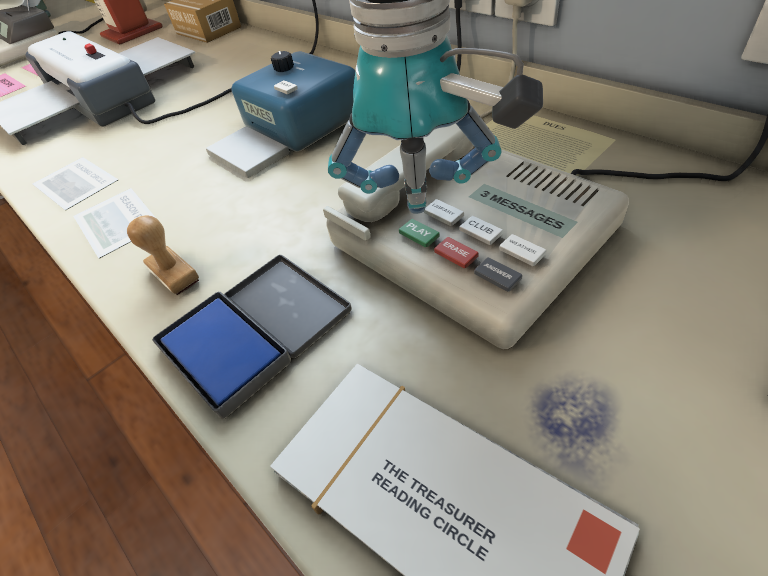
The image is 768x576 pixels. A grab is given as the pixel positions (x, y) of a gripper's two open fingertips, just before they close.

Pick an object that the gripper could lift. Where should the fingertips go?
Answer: [[129, 259], [177, 229]]

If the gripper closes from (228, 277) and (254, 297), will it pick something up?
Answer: Yes

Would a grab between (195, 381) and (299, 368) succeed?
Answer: No

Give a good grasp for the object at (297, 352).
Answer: [[174, 381], [263, 323]]

